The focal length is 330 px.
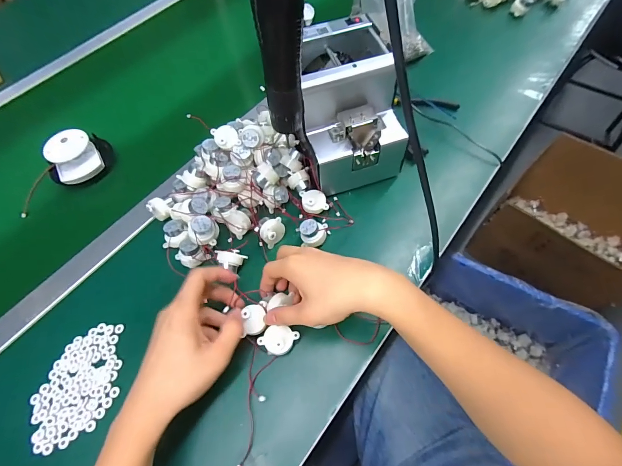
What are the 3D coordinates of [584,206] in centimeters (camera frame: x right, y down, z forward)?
(92.8, -9.0, 110.5)

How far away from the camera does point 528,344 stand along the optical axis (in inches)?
37.64

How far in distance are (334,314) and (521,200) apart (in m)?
1.203

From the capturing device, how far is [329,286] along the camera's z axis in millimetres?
302

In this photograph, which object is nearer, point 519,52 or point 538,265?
point 519,52

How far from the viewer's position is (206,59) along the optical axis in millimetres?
758

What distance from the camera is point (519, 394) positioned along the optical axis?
10.07 inches

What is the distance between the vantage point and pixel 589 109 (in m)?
1.381

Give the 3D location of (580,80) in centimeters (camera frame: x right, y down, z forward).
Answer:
(111.7, -63.1, 135.2)

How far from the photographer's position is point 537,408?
9.89 inches

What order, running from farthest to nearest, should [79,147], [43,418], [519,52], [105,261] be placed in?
[519,52]
[79,147]
[105,261]
[43,418]

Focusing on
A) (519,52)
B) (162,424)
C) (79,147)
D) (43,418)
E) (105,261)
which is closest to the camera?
(162,424)

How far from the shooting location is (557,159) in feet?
3.673

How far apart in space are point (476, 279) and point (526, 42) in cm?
57.2

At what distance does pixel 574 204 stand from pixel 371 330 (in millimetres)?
1153

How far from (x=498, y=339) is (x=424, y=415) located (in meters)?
0.614

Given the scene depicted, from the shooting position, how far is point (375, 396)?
55.1cm

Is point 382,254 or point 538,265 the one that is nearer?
point 382,254

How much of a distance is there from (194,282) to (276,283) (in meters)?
0.105

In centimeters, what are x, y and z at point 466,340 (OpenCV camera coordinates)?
(13.1, 9.1, 27.5)

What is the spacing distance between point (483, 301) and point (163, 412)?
37.17 inches

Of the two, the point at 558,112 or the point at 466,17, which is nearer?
the point at 466,17

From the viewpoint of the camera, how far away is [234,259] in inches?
16.06
